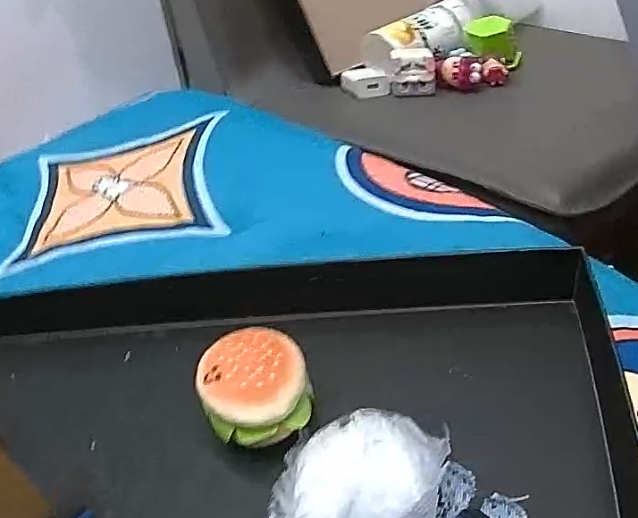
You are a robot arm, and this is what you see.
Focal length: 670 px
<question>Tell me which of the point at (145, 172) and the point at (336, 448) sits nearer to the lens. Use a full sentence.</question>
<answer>Of the point at (145, 172) and the point at (336, 448), the camera is closer to the point at (336, 448).</answer>
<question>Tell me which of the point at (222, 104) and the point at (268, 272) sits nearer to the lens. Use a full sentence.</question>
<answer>Of the point at (222, 104) and the point at (268, 272), the camera is closer to the point at (268, 272).</answer>
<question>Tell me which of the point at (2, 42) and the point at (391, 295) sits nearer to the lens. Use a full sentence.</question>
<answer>Of the point at (2, 42) and the point at (391, 295), the camera is closer to the point at (391, 295).</answer>
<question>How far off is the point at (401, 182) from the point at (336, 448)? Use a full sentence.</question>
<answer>From the point at (336, 448) to the point at (401, 182) it is 25.3 centimetres.</answer>
